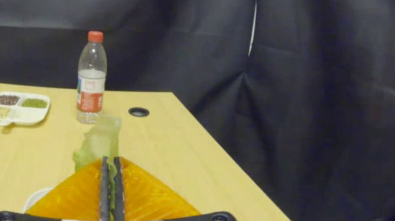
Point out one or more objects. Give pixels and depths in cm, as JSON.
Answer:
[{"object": "white divided tray", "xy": [16, 117], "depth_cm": 40.2}]

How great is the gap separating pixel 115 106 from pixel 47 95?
0.662ft

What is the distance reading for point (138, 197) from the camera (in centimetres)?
10.4

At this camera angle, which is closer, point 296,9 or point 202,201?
point 202,201

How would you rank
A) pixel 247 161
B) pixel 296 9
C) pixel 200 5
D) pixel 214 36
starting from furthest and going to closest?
pixel 247 161 → pixel 214 36 → pixel 200 5 → pixel 296 9

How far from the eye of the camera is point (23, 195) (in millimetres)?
251

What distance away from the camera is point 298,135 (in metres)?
0.794

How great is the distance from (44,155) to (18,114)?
166 millimetres

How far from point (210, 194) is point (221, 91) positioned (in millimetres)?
712

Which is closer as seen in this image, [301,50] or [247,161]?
[301,50]

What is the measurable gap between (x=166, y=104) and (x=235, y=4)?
0.538 meters

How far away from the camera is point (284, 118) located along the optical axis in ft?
2.755

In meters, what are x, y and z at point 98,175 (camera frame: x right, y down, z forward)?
(-0.051, 0.045, 0.119)

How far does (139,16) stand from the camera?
2.506 feet

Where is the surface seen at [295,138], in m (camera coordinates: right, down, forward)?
(0.369, 0.137, 0.803)

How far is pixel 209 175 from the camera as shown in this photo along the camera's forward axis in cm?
42.6

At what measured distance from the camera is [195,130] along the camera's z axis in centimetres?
58.7

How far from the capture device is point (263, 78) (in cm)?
89.9
